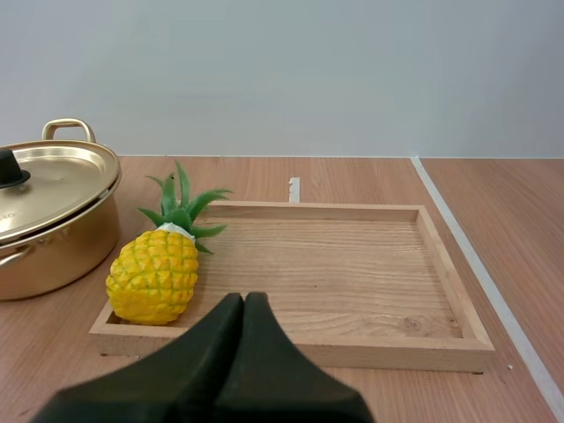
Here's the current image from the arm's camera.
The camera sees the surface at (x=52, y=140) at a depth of 35 cm.
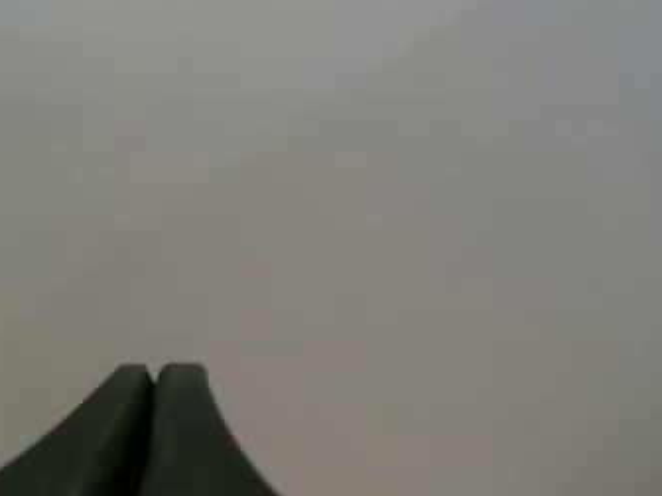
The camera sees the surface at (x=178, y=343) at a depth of 45 cm.
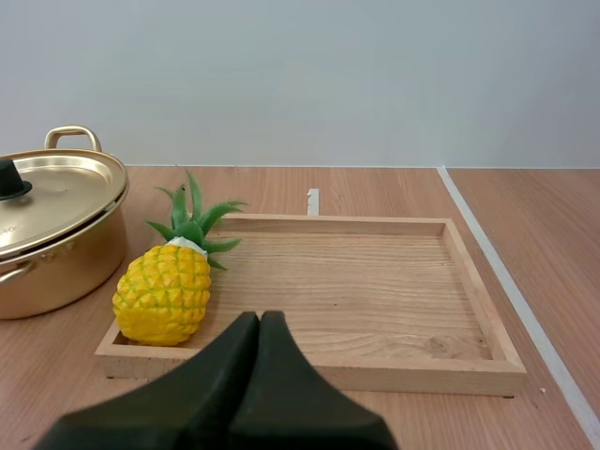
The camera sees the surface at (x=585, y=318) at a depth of 27 cm.
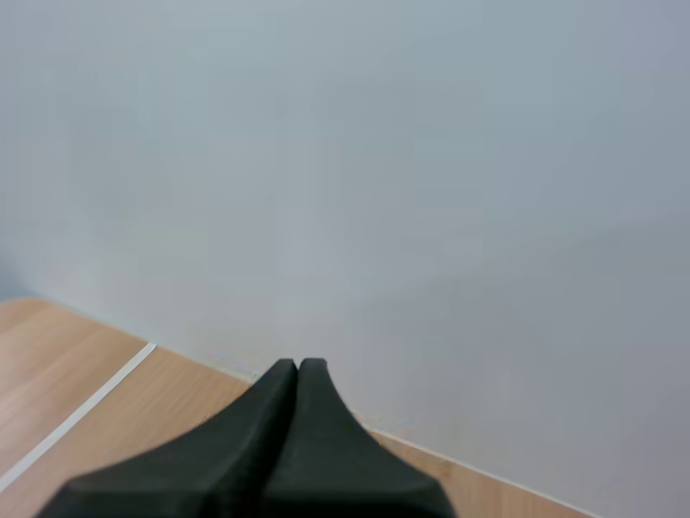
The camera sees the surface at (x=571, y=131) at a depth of 19 cm.
